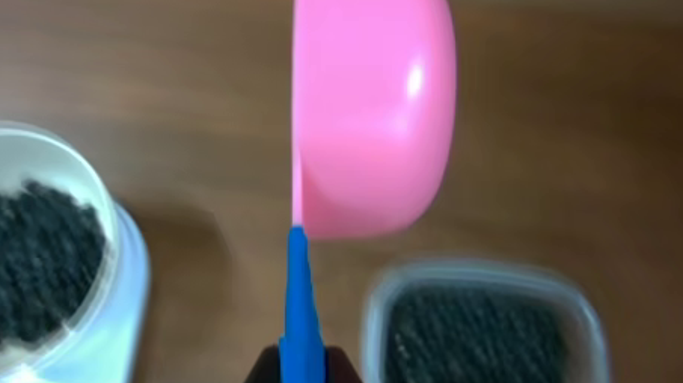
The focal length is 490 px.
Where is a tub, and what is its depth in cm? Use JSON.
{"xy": [591, 356], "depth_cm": 33.0}
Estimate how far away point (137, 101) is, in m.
0.453
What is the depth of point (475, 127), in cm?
45.7
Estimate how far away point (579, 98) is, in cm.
46.9
